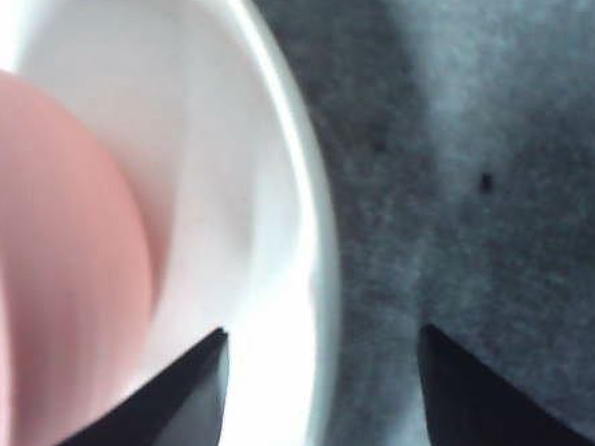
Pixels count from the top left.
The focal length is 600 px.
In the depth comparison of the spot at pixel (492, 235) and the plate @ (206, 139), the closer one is the spot at pixel (492, 235).
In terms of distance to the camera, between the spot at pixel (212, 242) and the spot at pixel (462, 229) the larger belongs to the spot at pixel (212, 242).
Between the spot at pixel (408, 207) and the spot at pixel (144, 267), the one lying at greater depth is the spot at pixel (144, 267).
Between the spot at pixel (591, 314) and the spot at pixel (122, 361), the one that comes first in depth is the spot at pixel (591, 314).
